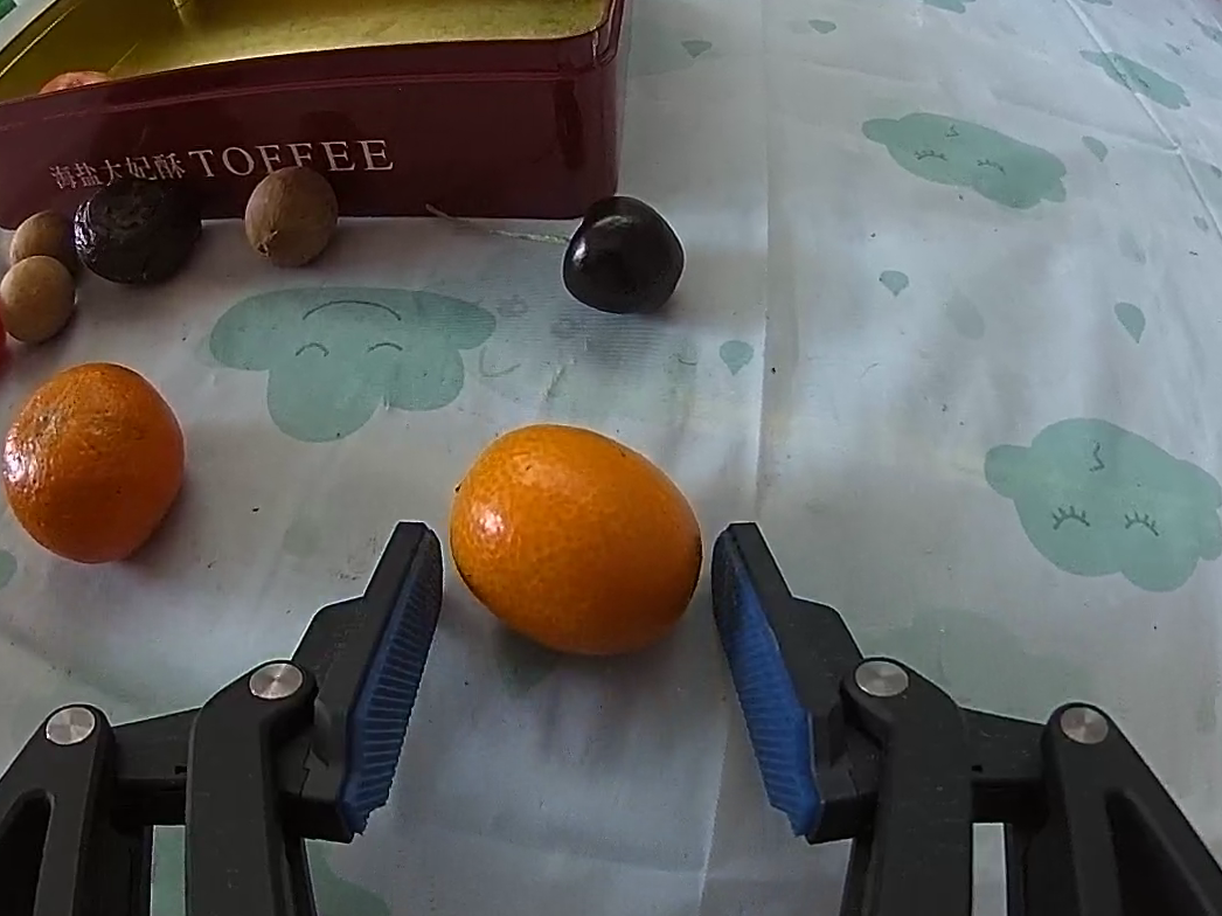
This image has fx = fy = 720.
[request] Taking image rows numbered from the top, is the row of the small orange at pixel (575, 538) minus the row of the dark cherry at pixel (626, 254) negative or positive?
[reply] Positive.
[request] In a depth map from this camera where larger values mean farther, would the dark cherry at pixel (626, 254) have a larger value than the small orange at pixel (575, 538)?
[reply] Yes.
